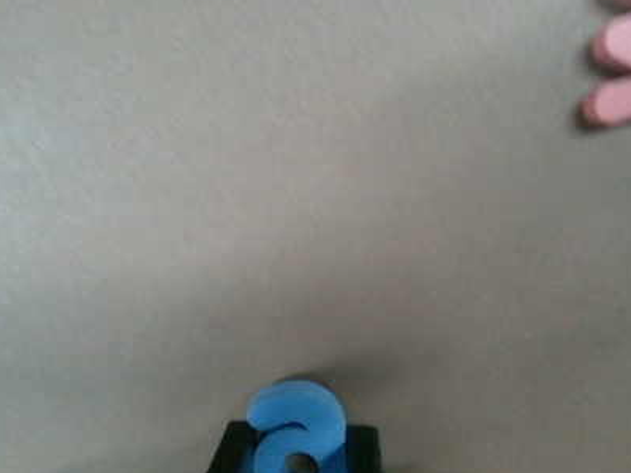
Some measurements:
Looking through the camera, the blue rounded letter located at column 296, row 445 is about 15 cm away.
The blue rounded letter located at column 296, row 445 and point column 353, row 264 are 5 cm apart.
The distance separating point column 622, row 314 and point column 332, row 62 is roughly 9 cm.
